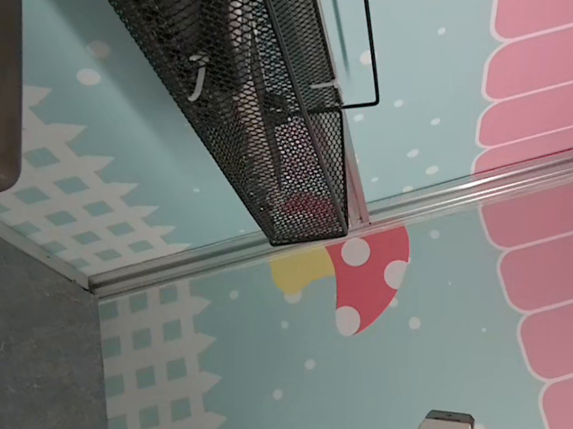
Prompt: Please determine whether the spot at pixel (33, 304) is closer to the camera than the spot at pixel (81, 22). True or false?
Response: false

Prompt: Which has more distance from the camera: the spot at pixel (290, 281) or the spot at pixel (495, 124)?
Response: the spot at pixel (290, 281)

Prompt: What depth does the camera see the spot at pixel (7, 162) at? Don't use digits.
Response: thirty-nine centimetres

Prompt: If you measured straight from the spot at pixel (7, 162) to the spot at pixel (290, 281) with a ruler, what would you get? Don't use digits.
Response: fifty-eight centimetres

Prompt: Where along the depth axis is the spot at pixel (252, 115), counting from the camera? Don't use digits.
Response: forty-five centimetres

Prompt: Camera-to-spot at pixel (204, 349) range? Don't use digits.
Response: ninety-two centimetres

